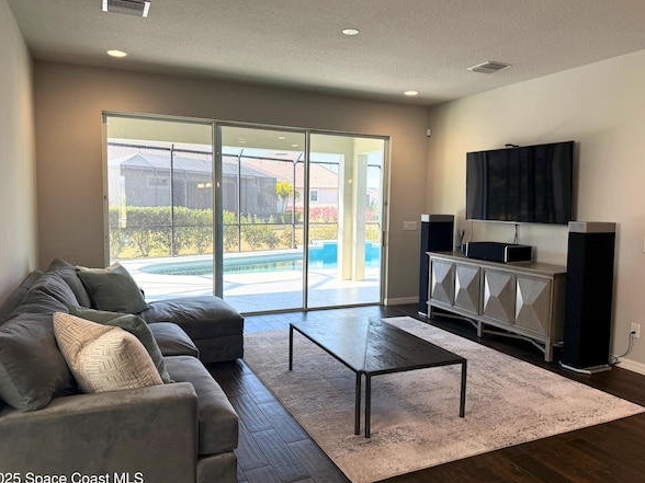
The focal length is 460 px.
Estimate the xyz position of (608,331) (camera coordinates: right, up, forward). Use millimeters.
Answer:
(2410, -758, 3896)

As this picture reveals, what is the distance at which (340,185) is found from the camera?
6.02m

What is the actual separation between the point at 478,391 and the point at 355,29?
9.30 ft

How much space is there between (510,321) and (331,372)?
1925 mm

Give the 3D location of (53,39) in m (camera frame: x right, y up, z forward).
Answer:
(-2.23, 1.67, 3.86)

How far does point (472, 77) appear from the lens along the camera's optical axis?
477 cm

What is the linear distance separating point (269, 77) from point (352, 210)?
2045 millimetres

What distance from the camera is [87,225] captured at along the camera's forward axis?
4734 mm

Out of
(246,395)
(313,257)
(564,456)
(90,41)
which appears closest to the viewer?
(564,456)

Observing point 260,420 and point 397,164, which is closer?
point 260,420

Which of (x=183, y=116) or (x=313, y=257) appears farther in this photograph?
(x=313, y=257)

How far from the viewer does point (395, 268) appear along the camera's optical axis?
6.30 m

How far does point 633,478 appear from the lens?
2351 millimetres

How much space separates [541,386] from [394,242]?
3.06m

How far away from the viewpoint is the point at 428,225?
5.65m

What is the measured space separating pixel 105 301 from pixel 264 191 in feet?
8.16

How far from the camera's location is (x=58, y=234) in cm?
463

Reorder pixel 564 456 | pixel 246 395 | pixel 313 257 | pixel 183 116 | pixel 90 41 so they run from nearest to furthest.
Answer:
pixel 564 456 < pixel 246 395 < pixel 90 41 < pixel 183 116 < pixel 313 257

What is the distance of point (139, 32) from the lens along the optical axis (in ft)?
12.0

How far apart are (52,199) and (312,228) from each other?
2836 millimetres

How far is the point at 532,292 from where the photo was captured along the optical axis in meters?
4.23

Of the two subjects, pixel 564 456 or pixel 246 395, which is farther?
pixel 246 395

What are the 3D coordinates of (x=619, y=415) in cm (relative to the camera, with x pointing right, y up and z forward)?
(195, -114, 303)
